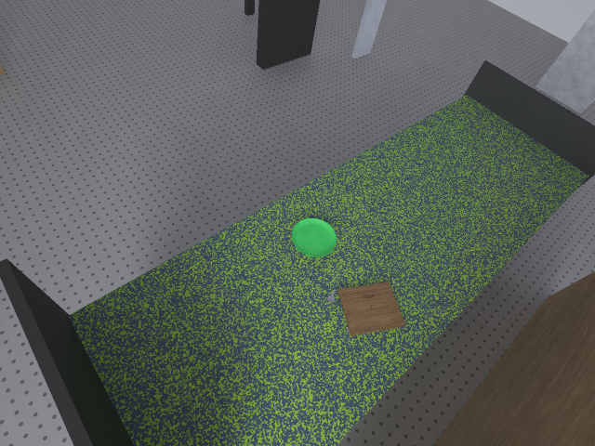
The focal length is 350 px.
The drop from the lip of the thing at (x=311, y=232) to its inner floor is 0.011 m.
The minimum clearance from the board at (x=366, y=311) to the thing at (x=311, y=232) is 0.111 m.
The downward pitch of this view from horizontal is 54 degrees.
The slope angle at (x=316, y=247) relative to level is 0 degrees.
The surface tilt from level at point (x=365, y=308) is 2 degrees.
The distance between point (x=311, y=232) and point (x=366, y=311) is 0.293 m.
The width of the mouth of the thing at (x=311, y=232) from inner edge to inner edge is 0.140 m.
